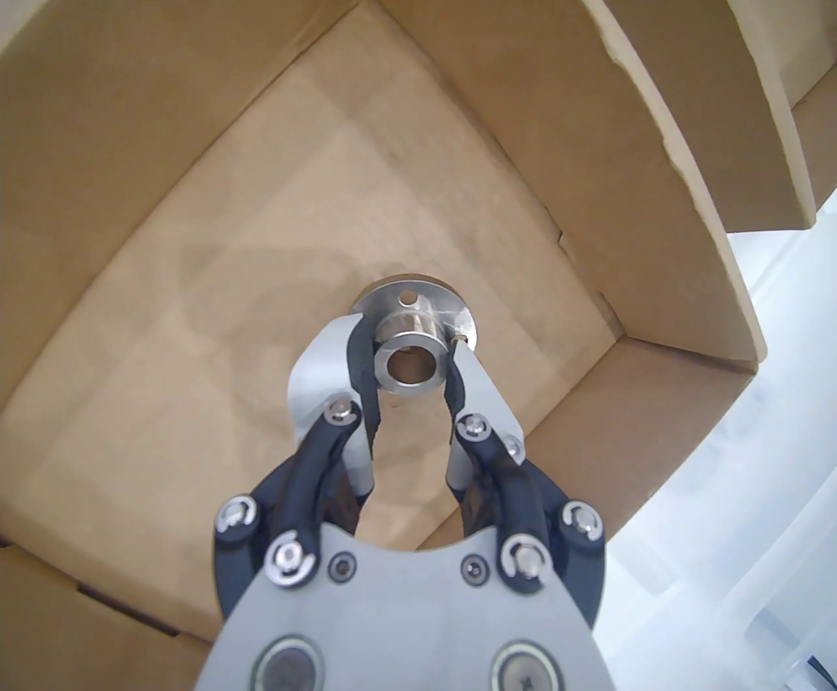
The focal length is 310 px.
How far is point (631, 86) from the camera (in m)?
0.078
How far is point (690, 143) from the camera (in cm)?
12.1
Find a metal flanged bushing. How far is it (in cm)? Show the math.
Position in the image: (420, 315)
Edge pixels: (398, 276), (438, 384)
Apparent size = sqrt((438 - 398)**2 + (384 - 276)**2) = 115 px
True size ~ 4.6 cm
Depth = focal length * true size / apparent size = 310 * 4.6 / 115 = 12.4 cm
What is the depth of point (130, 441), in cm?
13.1
